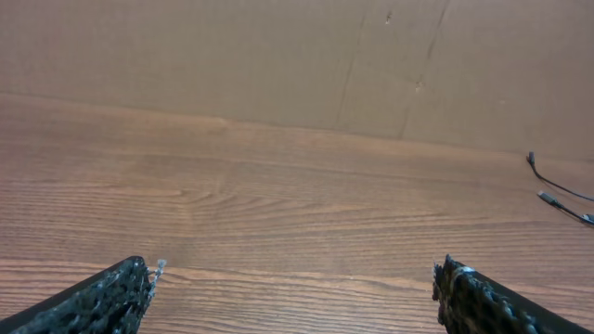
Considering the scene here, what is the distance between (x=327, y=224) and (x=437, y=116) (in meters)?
0.415

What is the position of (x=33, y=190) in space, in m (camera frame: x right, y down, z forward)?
(-0.307, 0.027, 0.347)

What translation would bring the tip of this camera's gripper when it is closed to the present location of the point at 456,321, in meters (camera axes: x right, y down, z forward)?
(0.047, 0.011, -0.009)

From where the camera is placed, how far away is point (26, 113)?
19.76 inches

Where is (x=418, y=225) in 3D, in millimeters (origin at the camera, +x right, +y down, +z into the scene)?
(160, 78, 401)

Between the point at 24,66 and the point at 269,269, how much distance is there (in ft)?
1.959

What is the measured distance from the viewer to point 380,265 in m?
0.330

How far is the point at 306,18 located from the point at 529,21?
41.7 cm

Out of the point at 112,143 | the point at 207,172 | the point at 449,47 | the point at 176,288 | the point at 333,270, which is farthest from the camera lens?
the point at 449,47

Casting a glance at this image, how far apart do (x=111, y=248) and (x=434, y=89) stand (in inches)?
23.98

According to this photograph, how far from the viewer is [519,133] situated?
2.209 ft

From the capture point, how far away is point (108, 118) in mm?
530

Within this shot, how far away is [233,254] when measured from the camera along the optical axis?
312 millimetres

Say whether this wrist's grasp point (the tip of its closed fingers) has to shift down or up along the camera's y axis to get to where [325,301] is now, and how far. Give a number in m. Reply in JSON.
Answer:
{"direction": "down", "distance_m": 0.092}

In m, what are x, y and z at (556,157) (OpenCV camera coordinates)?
(0.615, -0.024, 0.710)

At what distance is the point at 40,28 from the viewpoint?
0.513 m

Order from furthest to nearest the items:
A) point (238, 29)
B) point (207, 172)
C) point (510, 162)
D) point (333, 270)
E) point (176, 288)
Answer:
point (510, 162), point (238, 29), point (207, 172), point (333, 270), point (176, 288)

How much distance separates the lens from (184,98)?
588mm

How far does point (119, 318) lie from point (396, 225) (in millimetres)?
361

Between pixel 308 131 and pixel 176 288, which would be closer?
pixel 176 288

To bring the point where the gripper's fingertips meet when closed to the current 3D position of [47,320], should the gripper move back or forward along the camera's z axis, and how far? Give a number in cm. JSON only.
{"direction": "back", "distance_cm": 3.6}

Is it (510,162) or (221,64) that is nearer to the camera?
(221,64)

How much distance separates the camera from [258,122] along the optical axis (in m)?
0.614

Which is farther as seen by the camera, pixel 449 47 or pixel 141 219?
pixel 449 47

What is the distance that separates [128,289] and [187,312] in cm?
19.4

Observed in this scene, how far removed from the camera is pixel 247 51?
21.77 inches

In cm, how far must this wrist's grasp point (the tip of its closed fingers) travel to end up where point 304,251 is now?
24.3
